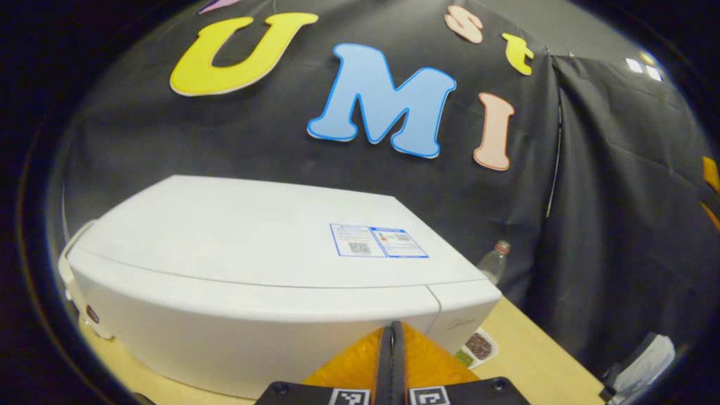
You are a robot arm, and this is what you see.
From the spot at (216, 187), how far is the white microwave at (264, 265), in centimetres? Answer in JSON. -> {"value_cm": 21.4}
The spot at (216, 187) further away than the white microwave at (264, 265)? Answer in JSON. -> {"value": true}
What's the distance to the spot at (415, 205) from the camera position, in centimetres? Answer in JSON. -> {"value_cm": 60.9}
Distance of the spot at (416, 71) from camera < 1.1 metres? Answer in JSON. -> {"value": true}
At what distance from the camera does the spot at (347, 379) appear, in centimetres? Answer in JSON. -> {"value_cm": 6.9}
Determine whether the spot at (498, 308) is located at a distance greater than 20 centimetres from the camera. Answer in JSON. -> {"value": true}
